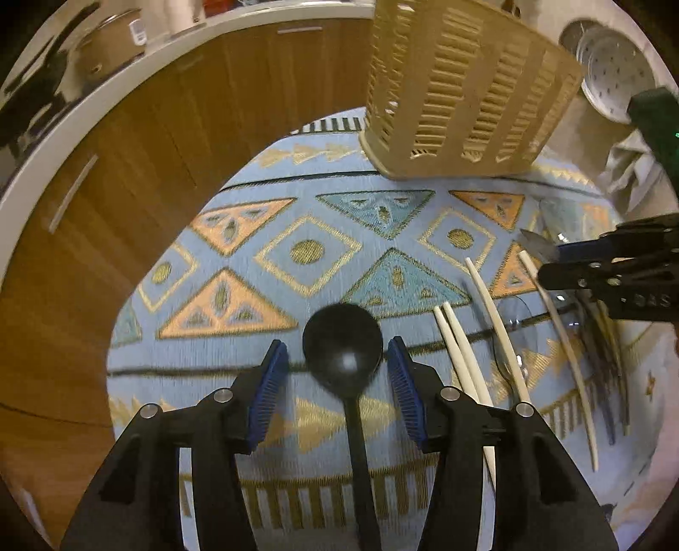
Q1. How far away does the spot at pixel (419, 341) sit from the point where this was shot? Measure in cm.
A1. 13.4

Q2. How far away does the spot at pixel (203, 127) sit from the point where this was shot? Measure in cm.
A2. 58.7

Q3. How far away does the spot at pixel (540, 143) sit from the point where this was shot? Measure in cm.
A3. 17.4

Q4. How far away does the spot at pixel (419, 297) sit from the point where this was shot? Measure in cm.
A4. 14.5

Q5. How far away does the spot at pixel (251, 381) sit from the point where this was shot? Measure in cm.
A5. 8.7

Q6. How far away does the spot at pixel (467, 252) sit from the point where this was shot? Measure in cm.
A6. 16.0

